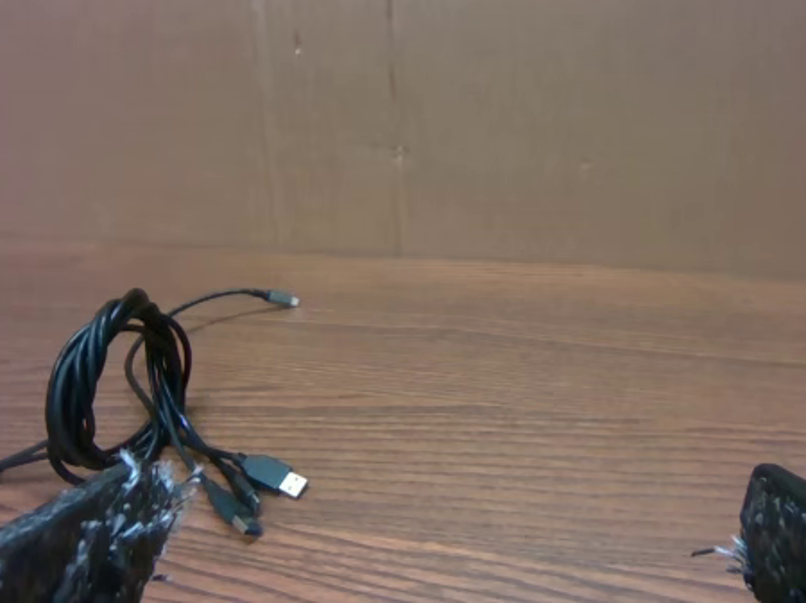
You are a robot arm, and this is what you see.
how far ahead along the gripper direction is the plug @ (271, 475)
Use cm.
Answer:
18.9 cm.
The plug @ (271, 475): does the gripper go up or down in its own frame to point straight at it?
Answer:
Down.
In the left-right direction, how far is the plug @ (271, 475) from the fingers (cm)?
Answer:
Left 11.4 cm.
